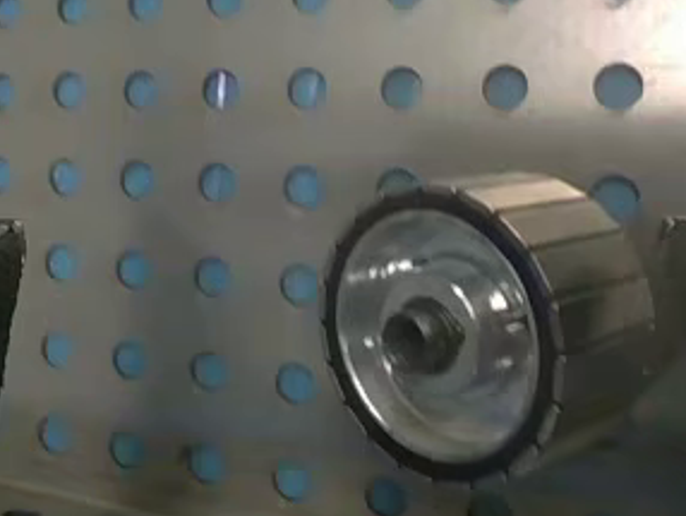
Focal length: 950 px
Query: distance camera the toppled roller at [492, 320]
Result: ~10.6 centimeters
Query: What's the camera depth reading for the spot at pixel [617, 73]?
Result: ~12.8 centimeters
Query: Estimate how far the toppled roller at [492, 320] lies from the spot at pixel [617, 73] in the physical scene.
Result: ~4.3 centimeters
Query: Which would the camera see as farther away: the spot at pixel [293, 363] or the spot at pixel [449, 452]?
Result: the spot at pixel [293, 363]
Query: Quick one: depth of the spot at pixel [51, 510]?
Result: ~15.2 centimeters
Query: Does the gap between the lens and the spot at pixel [528, 457] exceed 5 centimeters?
Result: yes
